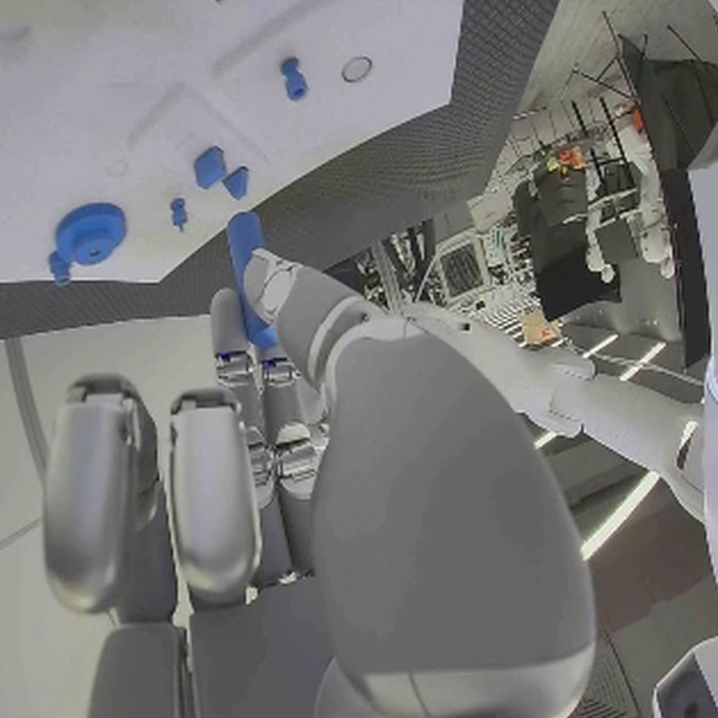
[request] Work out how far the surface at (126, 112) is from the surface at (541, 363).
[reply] 52.8 centimeters.
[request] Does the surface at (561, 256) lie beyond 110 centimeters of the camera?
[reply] Yes.
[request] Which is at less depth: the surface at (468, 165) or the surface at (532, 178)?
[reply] The surface at (468, 165).
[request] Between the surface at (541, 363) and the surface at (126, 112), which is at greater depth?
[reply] The surface at (541, 363).
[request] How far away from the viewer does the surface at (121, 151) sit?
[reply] 15.0 centimeters.
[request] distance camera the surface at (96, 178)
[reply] 15.5 centimeters.
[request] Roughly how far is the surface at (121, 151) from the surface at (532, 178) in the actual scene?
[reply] 195.2 centimeters.
